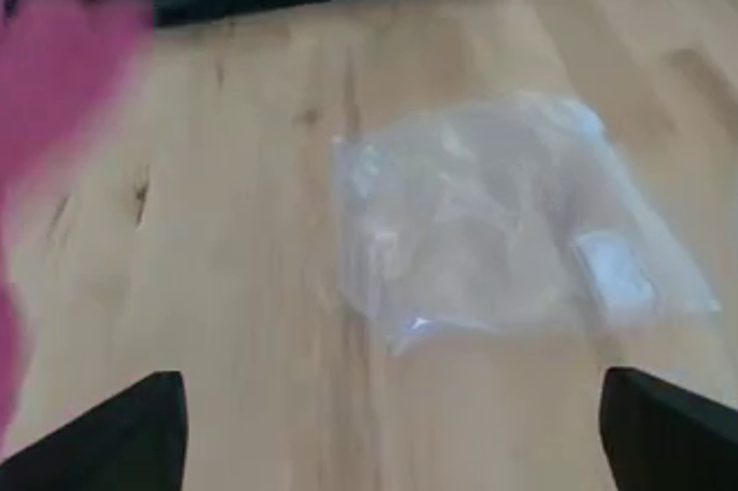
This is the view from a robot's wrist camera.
<question>If the gripper were to line up with the wrapper at (510,214), would it shift left or right?</question>
<answer>right</answer>
<question>How far is the wrapper at (510,214) from where the picture was taken (mm)? Number only.</question>
<answer>372</answer>
